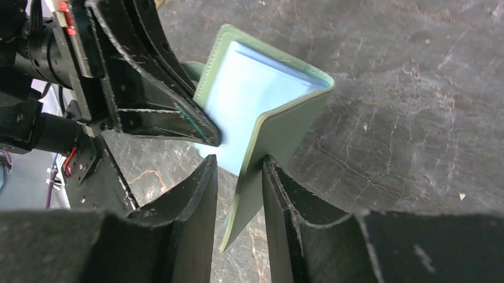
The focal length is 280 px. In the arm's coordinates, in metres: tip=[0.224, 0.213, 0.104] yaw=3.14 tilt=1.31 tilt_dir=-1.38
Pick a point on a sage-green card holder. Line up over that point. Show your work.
Sage-green card holder: pixel (271, 136)
Where the gripper would land: (312, 183)
Gap right in the picture ≈ 0.022 m, ignoring height (the point only appears left of the landing spot because of the viewpoint)
Gap up in the picture ≈ 0.007 m
Picture right, in the arm's axes = (cos(yaw), sin(yaw)) = (cos(3.14), sin(3.14)) = (-1.000, 0.002)
Picture up, in the arm's axes = (-sin(yaw), cos(yaw)) = (-0.002, -1.000)
Move = gap right × picture right + gap up × picture up = 0.022 × (-1.000, 0.002) + 0.007 × (-0.002, -1.000) = (-0.022, -0.007) m
Target = tip + move = (0.224, 0.213) + (-0.022, -0.007) = (0.202, 0.206) m
Length of the move = √((-0.022)² + (-0.007)²) = 0.023 m
Lined up before moving (within 0.02 m)? 0.023 ≥ 0.02, so no
